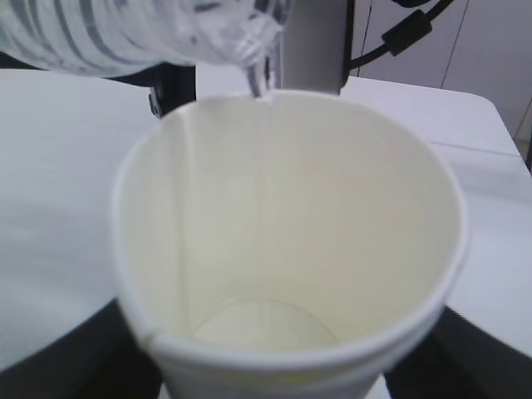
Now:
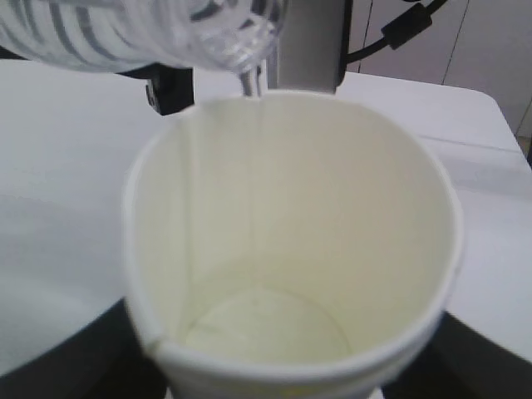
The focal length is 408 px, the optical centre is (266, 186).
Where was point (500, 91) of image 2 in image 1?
[499, 96]
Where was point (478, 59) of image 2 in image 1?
[476, 64]
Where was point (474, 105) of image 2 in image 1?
[473, 109]
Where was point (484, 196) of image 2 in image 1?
[483, 199]
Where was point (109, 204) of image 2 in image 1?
[109, 207]
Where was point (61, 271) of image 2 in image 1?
[62, 273]
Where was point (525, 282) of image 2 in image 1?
[525, 285]
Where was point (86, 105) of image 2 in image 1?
[87, 108]
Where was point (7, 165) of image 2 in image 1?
[7, 168]
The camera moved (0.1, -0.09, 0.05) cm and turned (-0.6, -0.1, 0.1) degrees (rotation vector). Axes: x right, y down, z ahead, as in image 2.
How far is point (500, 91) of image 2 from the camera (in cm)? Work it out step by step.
Match in image 1: (499, 96)
Lens distortion: small
Corrected for the turn = (499, 96) rotated by (0.6, 0.1, -0.1) degrees = (500, 91)
Disparity in x = 500 - 500 = 0 px, too small to triangulate
Estimated depth ≈ 144.4 cm
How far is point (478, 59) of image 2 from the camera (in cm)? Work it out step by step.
Match in image 1: (476, 64)
Lens distortion: small
Corrected for the turn = (476, 64) rotated by (0.6, 0.1, -0.1) degrees = (477, 59)
Disparity in x = 477 - 478 = -1 px, too small to triangulate
Estimated depth ≈ 140.7 cm
